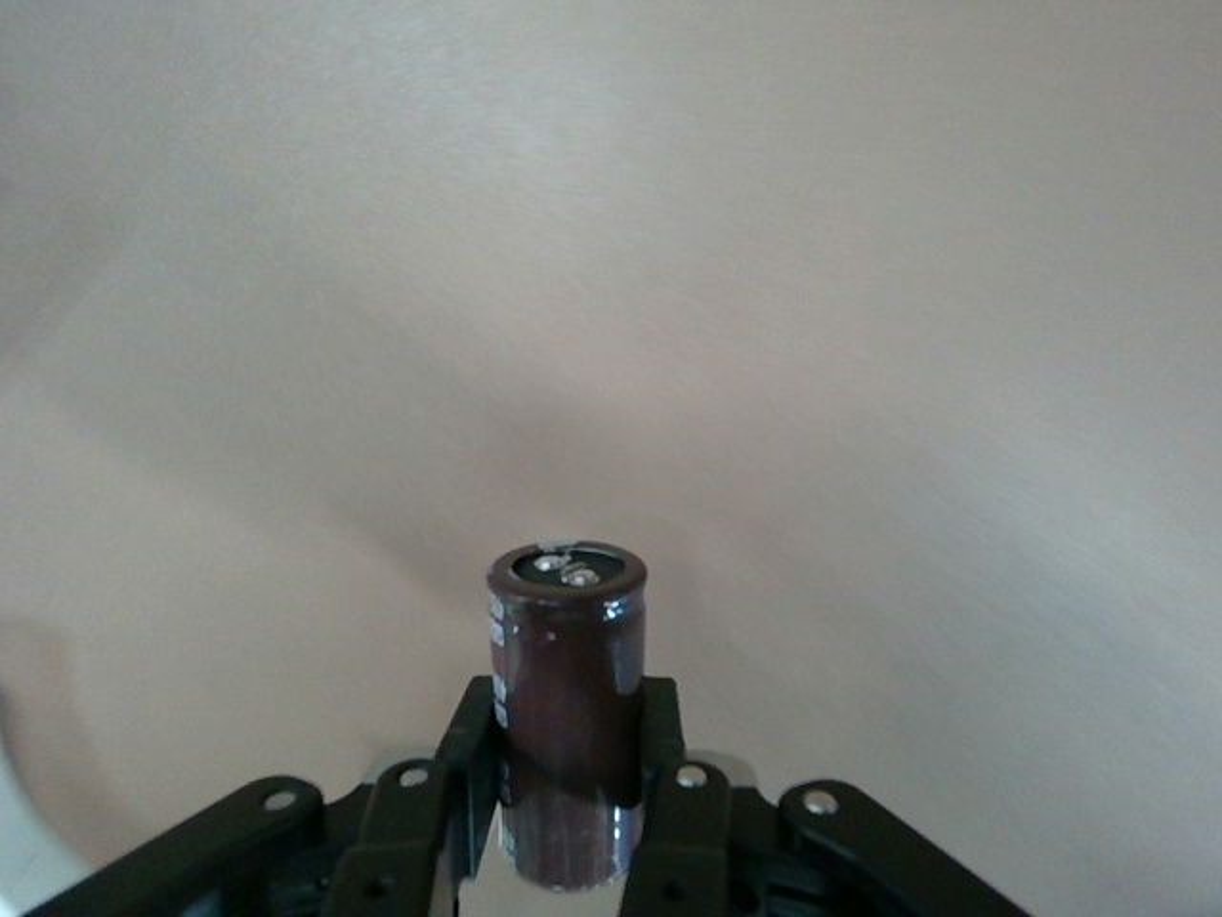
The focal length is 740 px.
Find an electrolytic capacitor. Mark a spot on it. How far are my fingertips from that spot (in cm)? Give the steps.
Where the fingertips would meet: pixel (570, 746), depth ≈ 16.4 cm
Electrolytic capacitor: pixel (566, 709), depth ≈ 13.3 cm
Ahead = object depth − fingertip depth = 13.3 − 16.4 = -3.1 cm
Right of the fingertips ≈ 0.1 cm
Down from the fingertips ≈ -1.8 cm
Total distance = √(ahead² + right² + down²) = √((-3.1)² + 0.1² + (-1.8)²) = 3.6 cm
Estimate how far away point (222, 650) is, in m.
0.23
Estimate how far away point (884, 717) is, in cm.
21.6
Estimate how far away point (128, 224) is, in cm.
20.3
